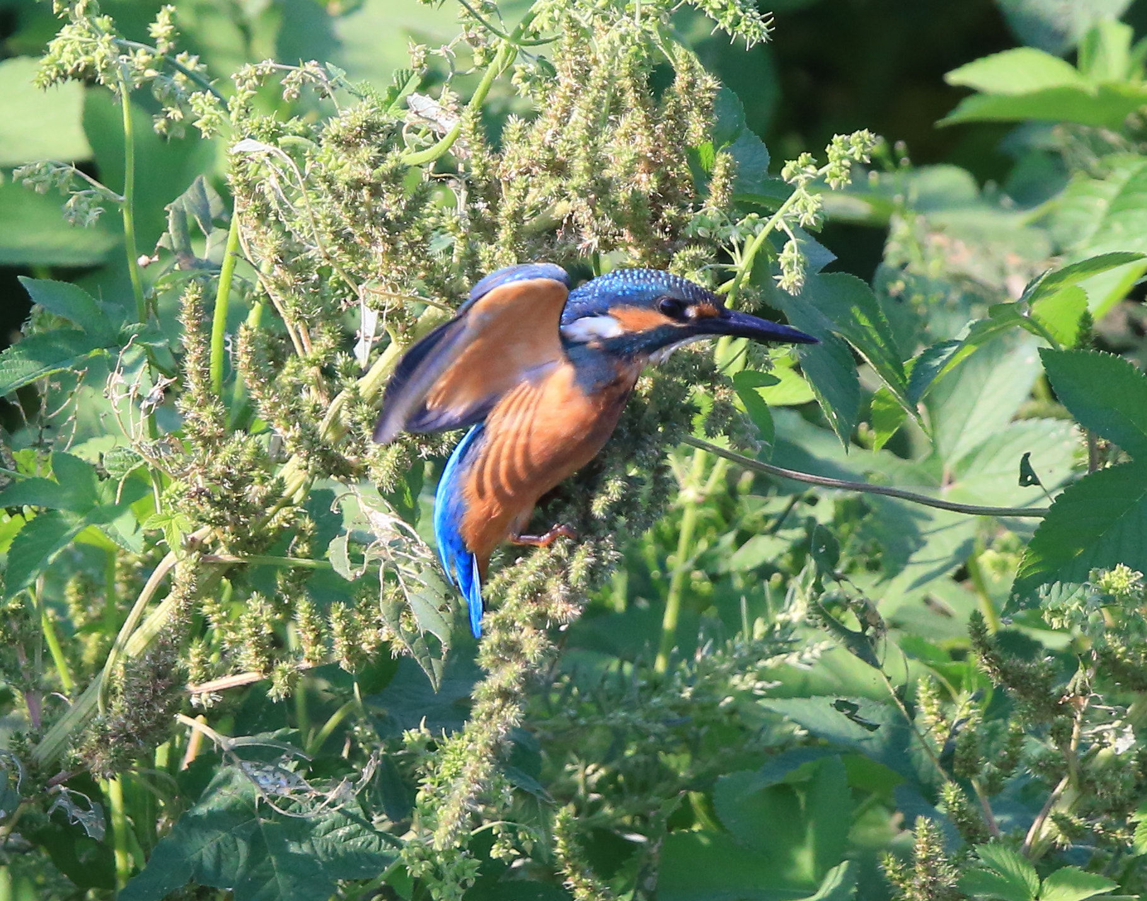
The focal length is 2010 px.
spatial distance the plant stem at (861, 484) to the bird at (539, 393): 4.5 in
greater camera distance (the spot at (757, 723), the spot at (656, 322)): the spot at (757, 723)
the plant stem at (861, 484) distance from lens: 25.9 in
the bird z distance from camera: 24.5 in
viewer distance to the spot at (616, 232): 23.8 in
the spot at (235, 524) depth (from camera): 23.3 in
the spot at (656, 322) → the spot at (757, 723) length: 7.5 in
